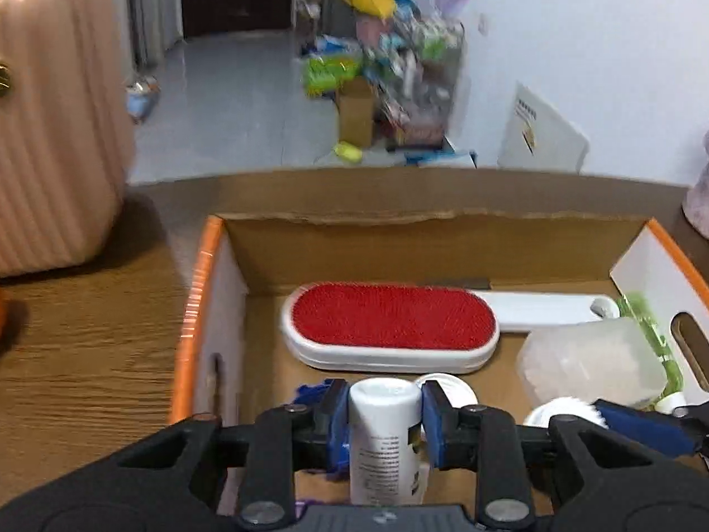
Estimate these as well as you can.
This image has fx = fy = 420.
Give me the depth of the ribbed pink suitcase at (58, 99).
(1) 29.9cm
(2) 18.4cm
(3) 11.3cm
2
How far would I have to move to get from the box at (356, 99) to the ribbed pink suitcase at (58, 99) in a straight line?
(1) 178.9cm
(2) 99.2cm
1
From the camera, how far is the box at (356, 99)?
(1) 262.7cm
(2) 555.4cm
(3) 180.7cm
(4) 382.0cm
3
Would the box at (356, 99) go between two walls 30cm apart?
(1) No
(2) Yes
2
